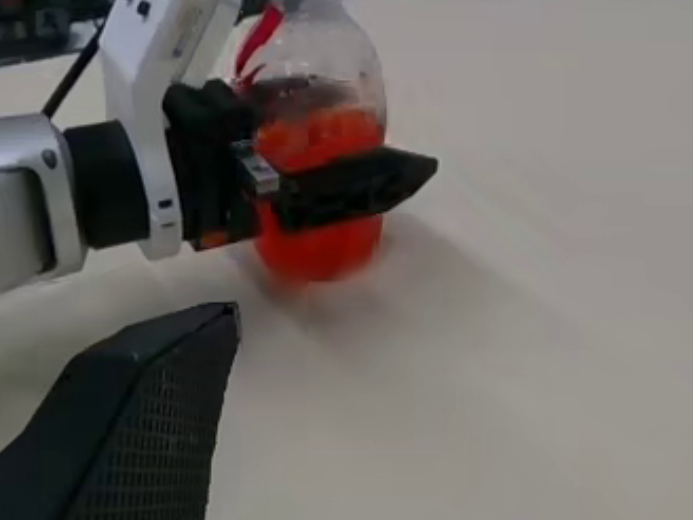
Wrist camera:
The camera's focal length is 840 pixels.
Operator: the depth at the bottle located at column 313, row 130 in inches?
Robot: 13.3 in.
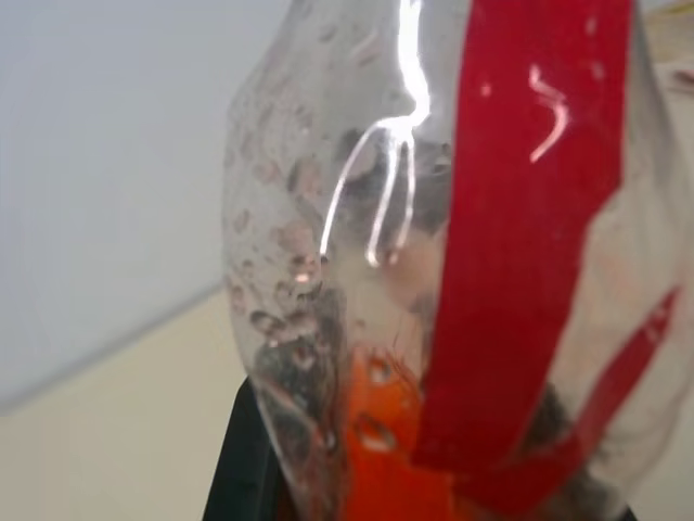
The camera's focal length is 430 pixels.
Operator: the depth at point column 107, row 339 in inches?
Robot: 19.0 in.
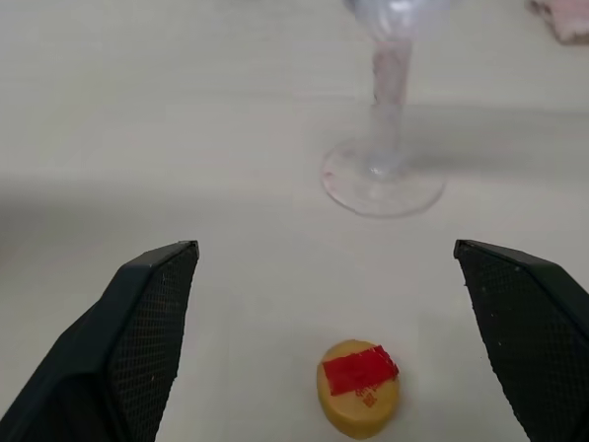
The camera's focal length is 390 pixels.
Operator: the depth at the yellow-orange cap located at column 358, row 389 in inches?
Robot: 6.1 in.
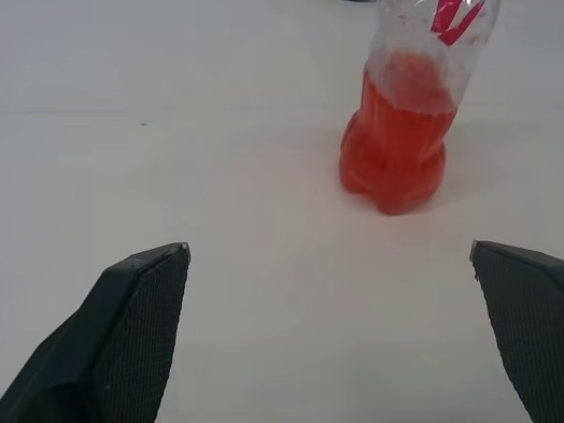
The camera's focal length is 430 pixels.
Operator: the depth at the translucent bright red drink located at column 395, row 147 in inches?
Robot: 8.8 in.
